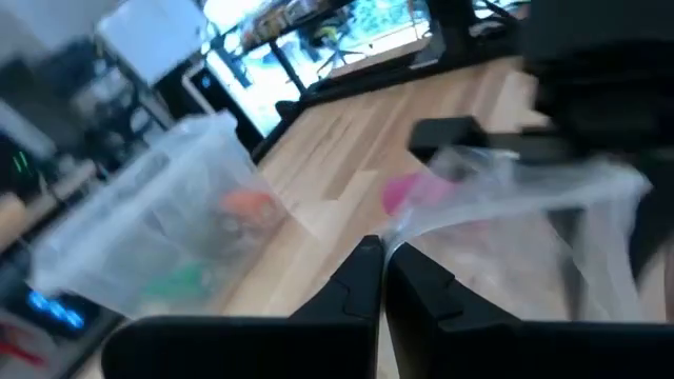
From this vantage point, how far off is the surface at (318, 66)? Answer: 145.9 inches
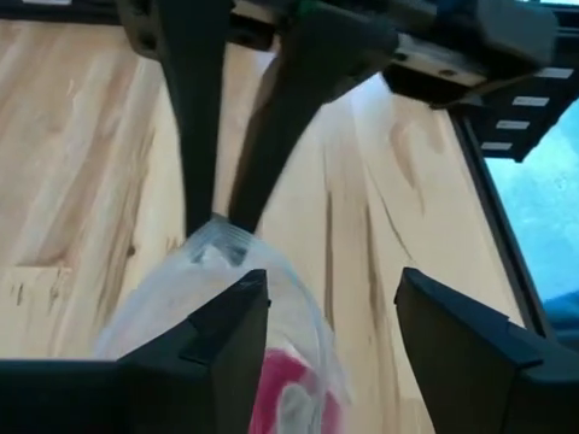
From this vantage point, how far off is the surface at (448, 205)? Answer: 13.0 inches
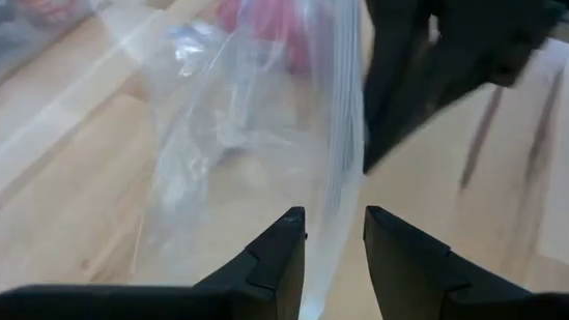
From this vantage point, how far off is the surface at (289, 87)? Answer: 10.3 inches
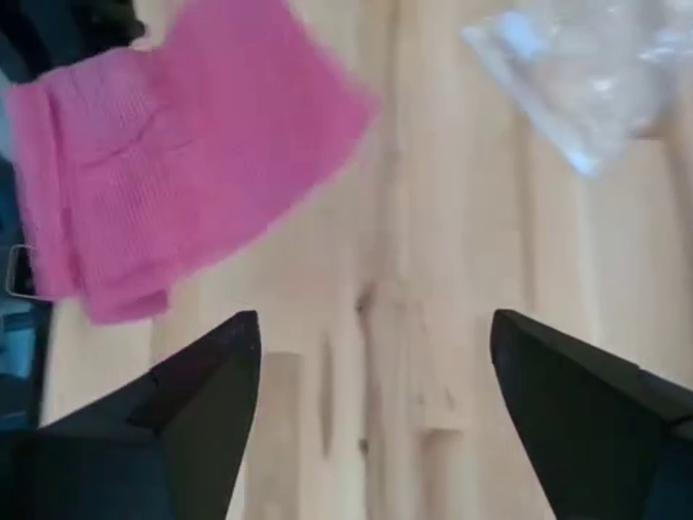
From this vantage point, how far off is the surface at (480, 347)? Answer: 14.2 inches
